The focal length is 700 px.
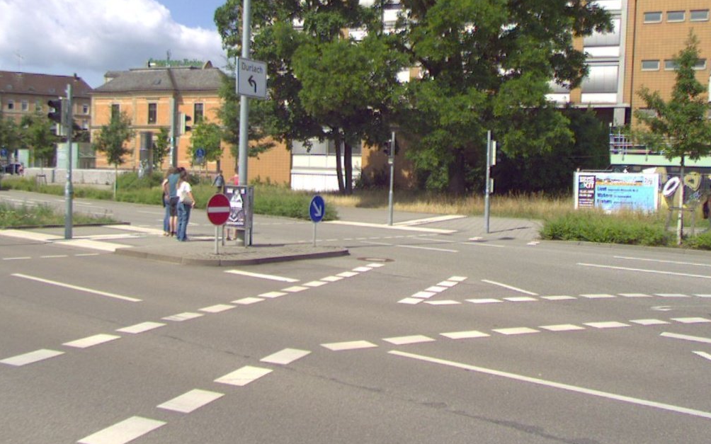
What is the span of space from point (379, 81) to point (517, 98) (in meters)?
6.50

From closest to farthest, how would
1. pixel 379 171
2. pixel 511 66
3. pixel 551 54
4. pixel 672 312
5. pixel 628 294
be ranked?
pixel 672 312, pixel 628 294, pixel 511 66, pixel 551 54, pixel 379 171

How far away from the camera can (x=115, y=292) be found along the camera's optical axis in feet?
28.6

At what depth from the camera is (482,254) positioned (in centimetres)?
1622

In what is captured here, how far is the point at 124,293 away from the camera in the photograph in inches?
339

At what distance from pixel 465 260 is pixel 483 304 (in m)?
5.43

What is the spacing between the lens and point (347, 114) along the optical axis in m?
34.9

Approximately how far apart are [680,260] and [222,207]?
1127cm

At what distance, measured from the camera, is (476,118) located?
33.5m

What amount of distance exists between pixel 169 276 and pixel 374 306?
3545 millimetres

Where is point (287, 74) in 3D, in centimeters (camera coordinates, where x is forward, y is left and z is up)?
(3733, 366, 763)

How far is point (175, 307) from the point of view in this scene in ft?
25.5

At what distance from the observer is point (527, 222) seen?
27835mm

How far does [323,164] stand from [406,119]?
1894cm

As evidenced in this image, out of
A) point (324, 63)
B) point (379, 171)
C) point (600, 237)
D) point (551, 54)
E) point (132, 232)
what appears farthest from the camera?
point (379, 171)

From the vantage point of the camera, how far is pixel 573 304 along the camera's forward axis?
964 cm

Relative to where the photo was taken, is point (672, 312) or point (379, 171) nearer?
point (672, 312)

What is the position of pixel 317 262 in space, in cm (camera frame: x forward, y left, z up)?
(1299, 71, -72)

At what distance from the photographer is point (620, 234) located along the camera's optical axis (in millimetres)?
21702

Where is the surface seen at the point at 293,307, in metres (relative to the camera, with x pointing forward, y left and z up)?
(8.16, 0.72, -0.96)

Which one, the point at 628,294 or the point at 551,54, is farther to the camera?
the point at 551,54

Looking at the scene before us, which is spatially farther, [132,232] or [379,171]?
[379,171]

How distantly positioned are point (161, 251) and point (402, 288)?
500 cm
